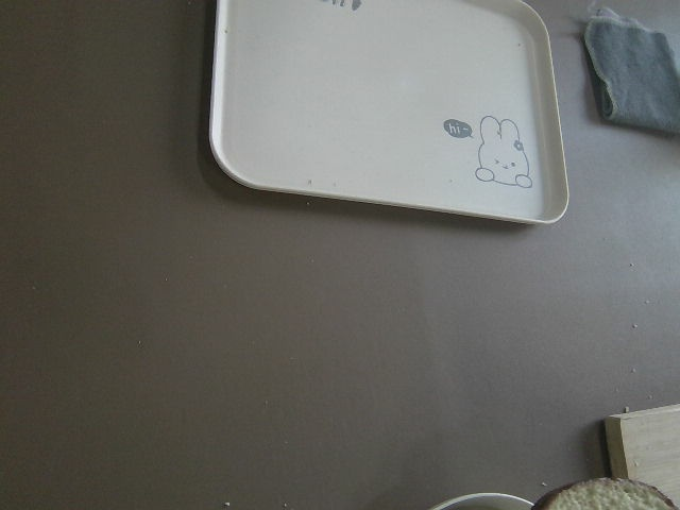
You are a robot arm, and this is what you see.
[request] Need depth of the point at (478, 156) from the camera. Answer in centimeters. Roughly is fine.
[reply] 42
[request] distance camera the point at (160, 183)
Answer in centimeters. Roughly is fine.
[reply] 31
[request] depth of the point at (225, 153)
Answer in centimeters. Roughly is fine.
[reply] 33
[request] checking depth order, the point at (147, 47) or the point at (89, 284) nearer the camera?
[reply] point at (89, 284)
